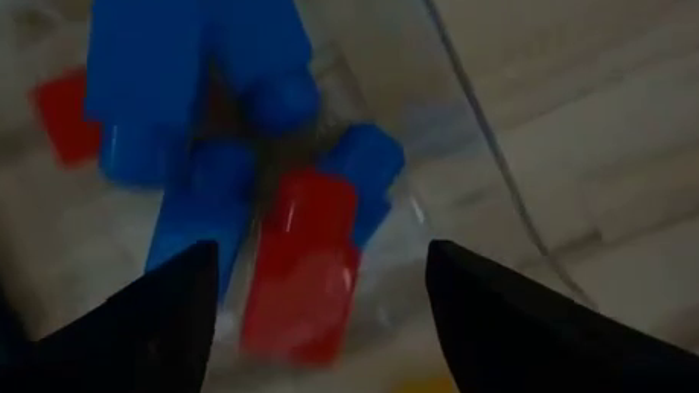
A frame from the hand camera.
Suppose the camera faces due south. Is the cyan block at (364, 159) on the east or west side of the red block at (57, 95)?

West

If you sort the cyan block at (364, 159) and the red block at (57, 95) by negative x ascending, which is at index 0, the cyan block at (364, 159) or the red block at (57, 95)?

The cyan block

